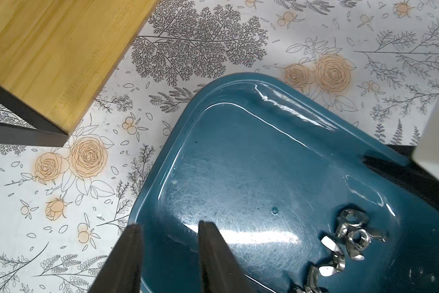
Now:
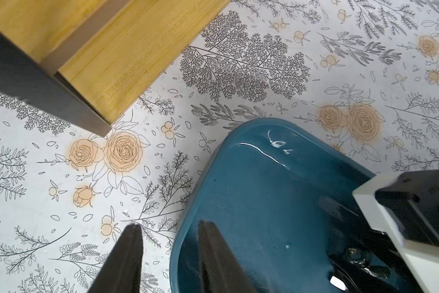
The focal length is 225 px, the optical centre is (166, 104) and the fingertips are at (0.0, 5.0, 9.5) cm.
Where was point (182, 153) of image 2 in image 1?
[147, 146]
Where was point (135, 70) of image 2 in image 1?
[85, 73]
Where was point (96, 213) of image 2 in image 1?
[70, 223]
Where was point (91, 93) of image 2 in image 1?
[44, 106]
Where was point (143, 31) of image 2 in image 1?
[87, 32]
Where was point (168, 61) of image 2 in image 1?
[117, 57]
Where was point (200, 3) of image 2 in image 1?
out of view
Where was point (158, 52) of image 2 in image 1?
[104, 50]
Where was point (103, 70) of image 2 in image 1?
[52, 81]
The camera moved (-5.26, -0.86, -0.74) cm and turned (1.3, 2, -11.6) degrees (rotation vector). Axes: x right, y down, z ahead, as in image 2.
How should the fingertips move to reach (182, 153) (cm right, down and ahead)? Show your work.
Same point in image 1: (147, 146)
Lens distortion: small
Without the rotation = (147, 146) rotated by (-1.3, -2, 11.6) degrees = (130, 146)
Disparity in x = 130 - 182 = -52 px
Pixels from centre = 130 - 166 = -36 px
Depth = (focal length * move right - pixels from centre * move ahead) / disparity = (225 * (-5.26) - (-36) * (-0.74)) / (-52) = (-1183.5 - 26.64) / (-52) = -1210.14 / (-52) = 23.3 cm
Right of the camera: about 1.7 cm
Down from the camera: about 4.7 cm
Offset = (right, down, depth) - fingertips = (1.7, 4.7, 23.3) - (0.0, 5.0, 9.5) = (1.7, -0.3, 13.8) cm
If I closed now, would that point be between the fingertips? no
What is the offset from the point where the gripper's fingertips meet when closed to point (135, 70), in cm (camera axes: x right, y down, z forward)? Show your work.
Same point in image 1: (85, 73)
Lens distortion: small
Without the rotation = (85, 73) rotated by (-1.3, -2, 11.6) degrees = (84, 61)
Disparity in x = 84 - 135 = -51 px
Pixels from centre = 84 - 166 = -82 px
Depth = (focal length * move right - pixels from centre * move ahead) / disparity = (225 * (-5.26) - (-82) * (-0.74)) / (-51) = (-1183.5 - 60.68) / (-51) = -1244.18 / (-51) = 24.4 cm
Right of the camera: about -3.3 cm
Down from the camera: about -3.4 cm
Offset = (right, down, depth) - fingertips = (-3.3, -3.4, 24.4) - (0.0, 5.0, 9.5) = (-3.3, -8.4, 14.9) cm
If I closed now, would that point be between the fingertips? no
